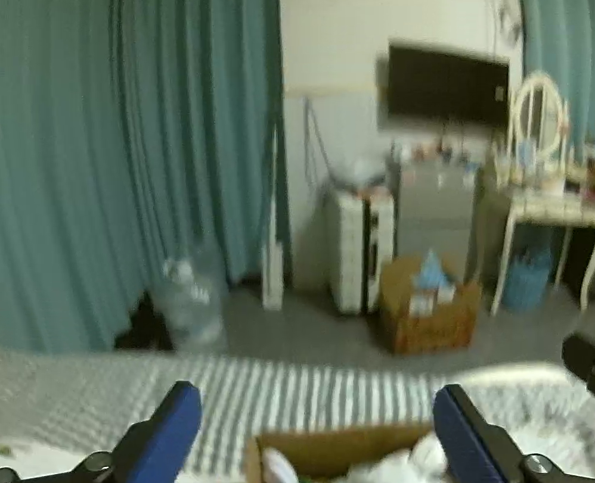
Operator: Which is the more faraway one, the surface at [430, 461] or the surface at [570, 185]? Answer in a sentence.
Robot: It's the surface at [570, 185].
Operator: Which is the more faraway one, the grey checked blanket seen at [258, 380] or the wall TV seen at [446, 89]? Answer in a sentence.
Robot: That's the wall TV.
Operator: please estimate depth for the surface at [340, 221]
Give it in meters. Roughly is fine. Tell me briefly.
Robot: 1.7 meters, roughly.
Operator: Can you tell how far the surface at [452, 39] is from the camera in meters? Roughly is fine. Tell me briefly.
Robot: Around 1.7 meters.
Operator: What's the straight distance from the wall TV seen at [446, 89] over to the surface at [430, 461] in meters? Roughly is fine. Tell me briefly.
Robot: Just about 1.9 meters.
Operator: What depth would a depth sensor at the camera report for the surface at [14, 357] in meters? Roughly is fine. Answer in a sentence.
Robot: I'd estimate 0.6 meters.
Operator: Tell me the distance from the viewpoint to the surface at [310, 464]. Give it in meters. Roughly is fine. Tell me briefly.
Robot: Somewhere near 0.3 meters.
